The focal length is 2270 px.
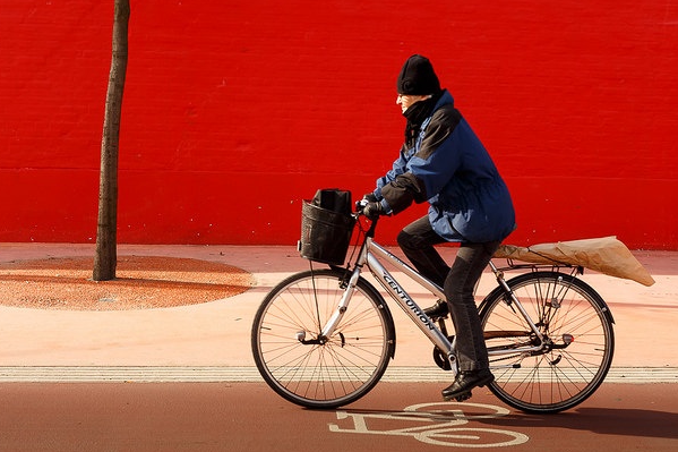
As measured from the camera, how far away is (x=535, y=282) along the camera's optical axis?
12286 millimetres

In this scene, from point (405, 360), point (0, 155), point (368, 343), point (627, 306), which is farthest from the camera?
point (0, 155)

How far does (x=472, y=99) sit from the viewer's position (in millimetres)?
25701

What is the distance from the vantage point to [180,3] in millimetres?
25101

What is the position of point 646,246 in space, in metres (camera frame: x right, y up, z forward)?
(3.58, -0.24, 26.37)

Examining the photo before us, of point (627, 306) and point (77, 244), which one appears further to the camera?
point (77, 244)

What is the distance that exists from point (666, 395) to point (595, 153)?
12.9 meters

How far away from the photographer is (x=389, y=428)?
1173 centimetres

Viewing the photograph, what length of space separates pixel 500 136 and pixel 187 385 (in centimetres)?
1288

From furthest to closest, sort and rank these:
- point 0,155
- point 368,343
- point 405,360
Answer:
point 0,155 → point 405,360 → point 368,343

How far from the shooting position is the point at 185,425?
460 inches

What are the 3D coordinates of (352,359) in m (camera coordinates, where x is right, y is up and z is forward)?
(0.08, -0.74, 12.65)

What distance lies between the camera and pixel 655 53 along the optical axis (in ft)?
85.3

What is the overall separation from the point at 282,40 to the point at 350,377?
12.9 meters

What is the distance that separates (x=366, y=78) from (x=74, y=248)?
378 centimetres

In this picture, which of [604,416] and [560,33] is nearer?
[604,416]

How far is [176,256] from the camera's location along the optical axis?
2386 cm

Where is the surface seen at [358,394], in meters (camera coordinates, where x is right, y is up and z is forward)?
(0.10, -0.92, 12.36)

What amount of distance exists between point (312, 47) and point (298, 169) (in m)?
1.40

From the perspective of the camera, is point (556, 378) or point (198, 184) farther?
point (198, 184)

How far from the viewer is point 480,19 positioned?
25.6 metres

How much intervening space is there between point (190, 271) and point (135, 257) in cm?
152

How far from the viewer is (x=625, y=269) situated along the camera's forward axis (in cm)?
1225
